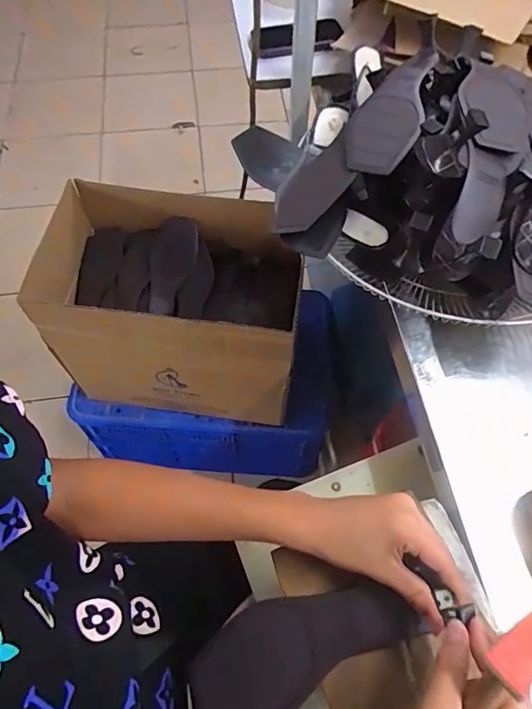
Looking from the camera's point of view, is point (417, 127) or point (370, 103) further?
point (370, 103)

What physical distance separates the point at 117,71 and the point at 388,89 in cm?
206.6

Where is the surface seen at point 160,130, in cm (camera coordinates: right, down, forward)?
(-43.8, -92.8, 201.3)

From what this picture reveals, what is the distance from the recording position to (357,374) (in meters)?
1.175

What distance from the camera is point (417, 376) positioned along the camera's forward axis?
0.568 metres

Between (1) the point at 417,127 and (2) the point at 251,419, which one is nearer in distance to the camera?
(1) the point at 417,127

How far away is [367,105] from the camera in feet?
1.902

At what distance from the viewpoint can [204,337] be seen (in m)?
0.792

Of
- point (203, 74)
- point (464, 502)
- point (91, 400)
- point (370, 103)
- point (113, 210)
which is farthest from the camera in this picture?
point (203, 74)

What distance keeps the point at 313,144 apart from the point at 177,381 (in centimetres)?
51.4

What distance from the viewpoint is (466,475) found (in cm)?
53.2

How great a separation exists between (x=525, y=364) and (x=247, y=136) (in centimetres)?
46.1

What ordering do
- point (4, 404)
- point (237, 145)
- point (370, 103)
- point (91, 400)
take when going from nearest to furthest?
point (4, 404)
point (370, 103)
point (237, 145)
point (91, 400)

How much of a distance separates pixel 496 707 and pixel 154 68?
2.551 m

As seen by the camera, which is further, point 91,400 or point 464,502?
point 91,400

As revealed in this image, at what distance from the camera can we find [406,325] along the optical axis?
1.973ft

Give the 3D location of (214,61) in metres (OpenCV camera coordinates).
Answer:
(-0.229, -1.315, 2.180)

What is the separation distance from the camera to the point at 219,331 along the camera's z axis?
77.1cm

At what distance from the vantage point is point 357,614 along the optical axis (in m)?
0.416

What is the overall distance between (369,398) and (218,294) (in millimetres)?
482

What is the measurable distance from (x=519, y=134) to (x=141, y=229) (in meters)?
0.718

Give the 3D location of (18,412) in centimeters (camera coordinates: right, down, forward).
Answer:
(-21.2, 5.0, 41.8)

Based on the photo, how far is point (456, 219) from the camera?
488mm
